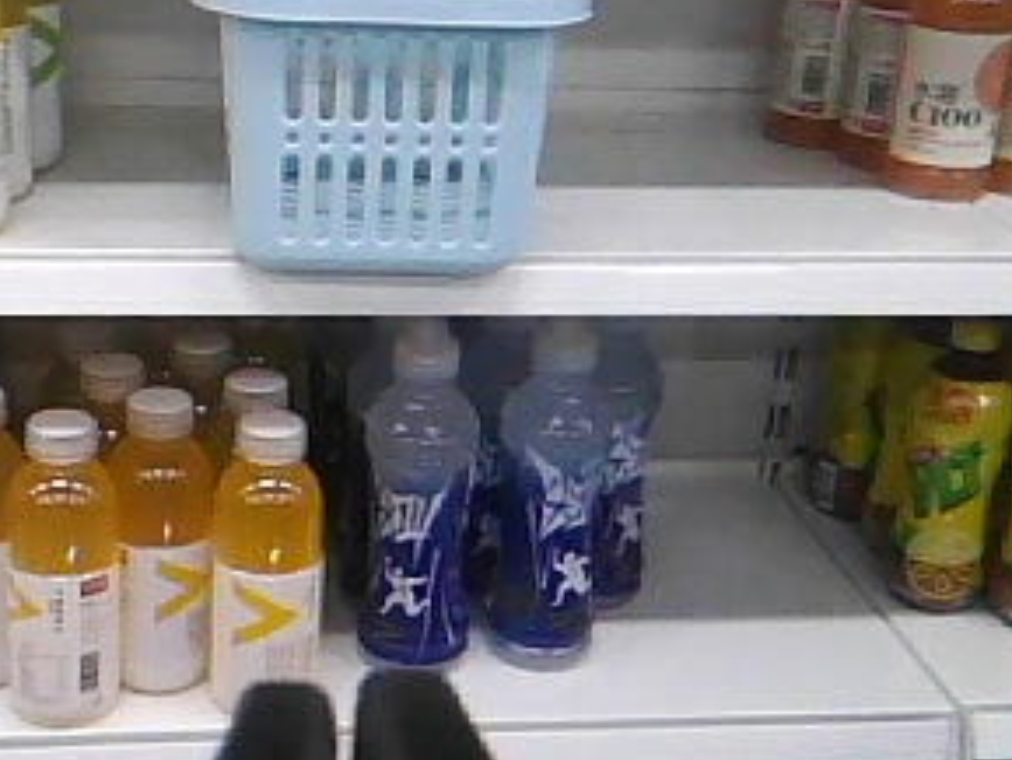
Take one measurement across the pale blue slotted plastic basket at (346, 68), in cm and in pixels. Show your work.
Real size ≈ 16.0 cm
Edges: (225, 68), (551, 68)
Size in the image = 551 − 225 = 326 px
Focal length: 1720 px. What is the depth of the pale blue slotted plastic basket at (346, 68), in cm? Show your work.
Distance = focal length × real size ÷ size in the image = 1720 × 16.0 ÷ 326 = 84.4 cm
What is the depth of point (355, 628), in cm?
113.2
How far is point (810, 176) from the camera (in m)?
1.112
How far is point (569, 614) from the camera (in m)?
1.093
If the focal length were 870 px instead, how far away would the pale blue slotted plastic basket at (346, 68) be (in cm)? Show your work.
Distance = focal length × real size ÷ size in the image = 870 × 16.0 ÷ 326 = 42.7 cm
